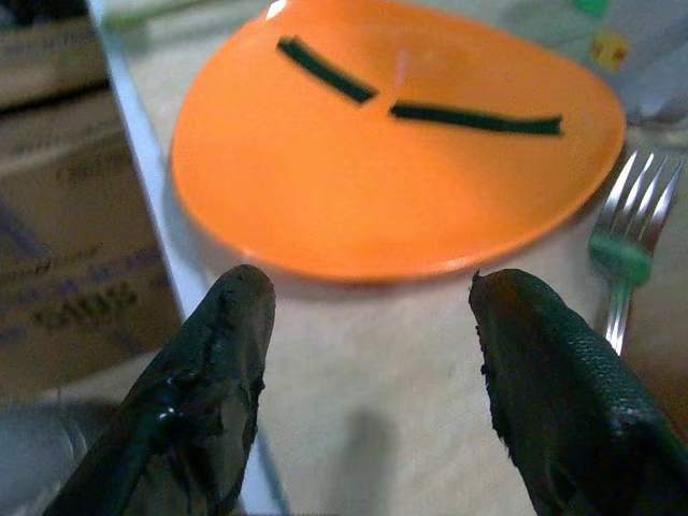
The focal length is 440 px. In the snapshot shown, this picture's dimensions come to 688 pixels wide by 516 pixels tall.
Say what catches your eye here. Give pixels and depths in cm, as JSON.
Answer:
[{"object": "fork", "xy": [628, 270], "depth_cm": 16.9}]

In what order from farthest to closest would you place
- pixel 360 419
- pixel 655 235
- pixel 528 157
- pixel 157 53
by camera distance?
pixel 157 53
pixel 528 157
pixel 655 235
pixel 360 419

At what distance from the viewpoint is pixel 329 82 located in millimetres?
253

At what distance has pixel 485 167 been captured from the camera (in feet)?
0.690

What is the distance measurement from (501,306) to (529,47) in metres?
0.238

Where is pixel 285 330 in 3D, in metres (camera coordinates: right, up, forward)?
(-0.022, -0.029, 0.164)

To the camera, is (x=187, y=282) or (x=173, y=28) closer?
(x=187, y=282)

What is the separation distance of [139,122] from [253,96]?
0.217ft

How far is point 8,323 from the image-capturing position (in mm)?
641

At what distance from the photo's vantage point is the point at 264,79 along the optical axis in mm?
252

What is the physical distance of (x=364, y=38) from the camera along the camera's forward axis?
27.8 centimetres

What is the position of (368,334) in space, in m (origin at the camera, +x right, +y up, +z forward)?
(0.009, -0.030, 0.162)

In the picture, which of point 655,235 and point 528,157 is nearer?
point 655,235

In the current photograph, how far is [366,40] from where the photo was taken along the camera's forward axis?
277mm

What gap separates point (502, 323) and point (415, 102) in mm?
187

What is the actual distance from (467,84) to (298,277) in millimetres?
159

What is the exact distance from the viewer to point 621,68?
23.0 centimetres

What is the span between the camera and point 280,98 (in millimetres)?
243
